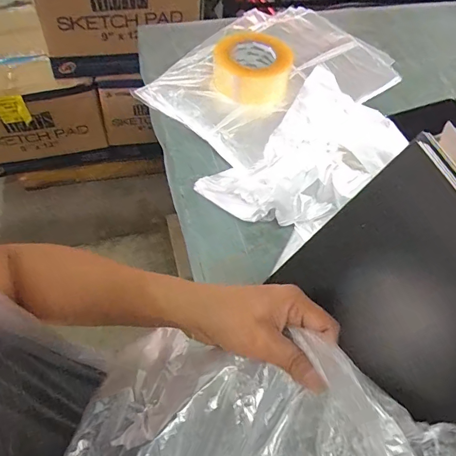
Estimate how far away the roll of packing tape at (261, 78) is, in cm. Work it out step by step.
Endpoints: (213, 64), (293, 64)
Physical size ≈ 13.5 cm
Size in the image = 293 − 213 = 80 px
Focal length ≈ 400 px
Depth = focal length × physical size / size in the image = 400 × 13.5 / 80 = 67.5 cm
